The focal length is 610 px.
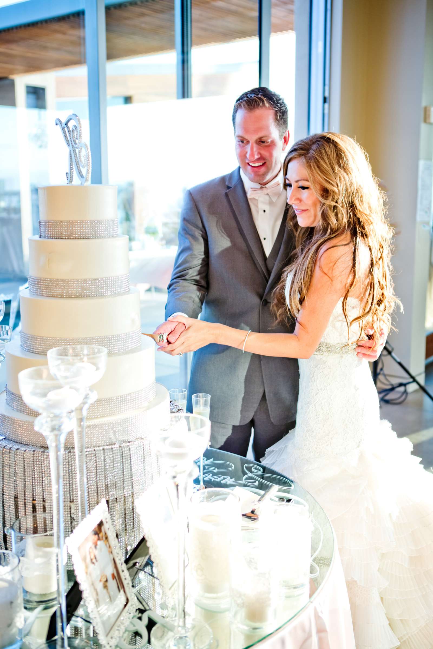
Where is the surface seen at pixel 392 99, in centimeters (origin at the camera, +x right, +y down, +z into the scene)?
(142, -182, 493)

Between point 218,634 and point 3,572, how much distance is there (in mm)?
409

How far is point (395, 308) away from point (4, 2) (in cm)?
375

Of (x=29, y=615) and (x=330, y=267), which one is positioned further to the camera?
(x=330, y=267)

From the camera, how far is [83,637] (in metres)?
1.12

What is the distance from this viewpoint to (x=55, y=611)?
3.78 feet

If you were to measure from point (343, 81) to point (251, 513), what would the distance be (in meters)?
4.00

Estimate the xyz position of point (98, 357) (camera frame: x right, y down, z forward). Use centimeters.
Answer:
(-21, 6, 109)

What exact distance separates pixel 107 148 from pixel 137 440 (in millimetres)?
2126

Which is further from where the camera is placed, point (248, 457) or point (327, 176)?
point (248, 457)

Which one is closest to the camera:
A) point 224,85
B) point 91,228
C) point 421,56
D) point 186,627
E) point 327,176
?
point 186,627

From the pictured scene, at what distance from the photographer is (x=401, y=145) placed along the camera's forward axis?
16.3 ft

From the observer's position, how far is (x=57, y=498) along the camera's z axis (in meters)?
1.00

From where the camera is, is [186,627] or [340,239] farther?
[340,239]

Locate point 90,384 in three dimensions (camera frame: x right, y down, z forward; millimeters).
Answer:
(-221, 105, 1071)

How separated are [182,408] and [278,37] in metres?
3.36

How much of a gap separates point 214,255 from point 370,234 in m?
0.62

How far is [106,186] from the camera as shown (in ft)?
4.53

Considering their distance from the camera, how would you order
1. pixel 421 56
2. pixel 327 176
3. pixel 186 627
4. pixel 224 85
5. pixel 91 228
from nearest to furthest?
pixel 186 627, pixel 91 228, pixel 327 176, pixel 224 85, pixel 421 56

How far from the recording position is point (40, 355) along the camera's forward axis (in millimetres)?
1364

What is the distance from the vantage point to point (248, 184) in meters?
2.33

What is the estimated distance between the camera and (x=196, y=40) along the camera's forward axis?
12.1ft

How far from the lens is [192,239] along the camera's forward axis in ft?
7.64
